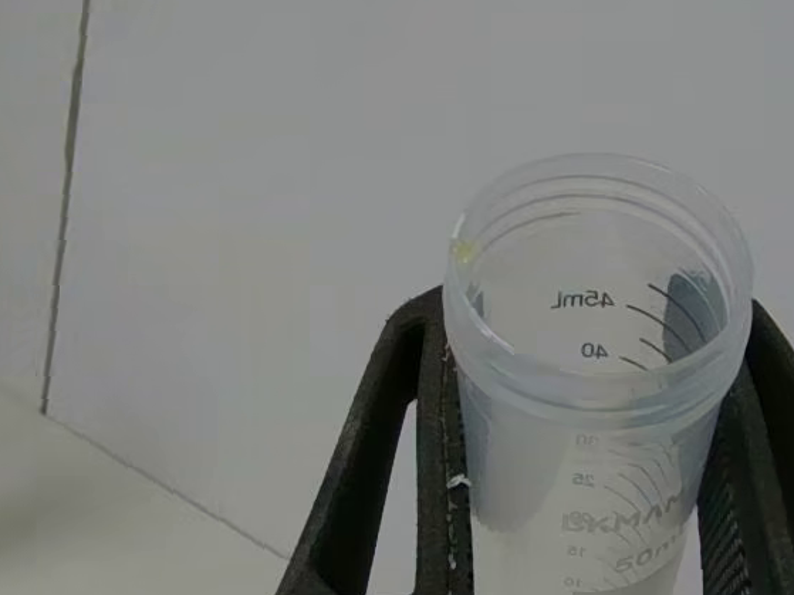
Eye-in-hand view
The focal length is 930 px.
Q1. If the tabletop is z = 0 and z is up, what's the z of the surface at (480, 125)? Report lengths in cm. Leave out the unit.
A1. 25.1

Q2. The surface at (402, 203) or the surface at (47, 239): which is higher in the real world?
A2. surface at (402, 203)

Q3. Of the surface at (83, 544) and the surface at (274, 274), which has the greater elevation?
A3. surface at (274, 274)

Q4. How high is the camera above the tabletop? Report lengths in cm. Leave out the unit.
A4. 34.5

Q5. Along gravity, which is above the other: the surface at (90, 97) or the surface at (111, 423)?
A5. surface at (90, 97)

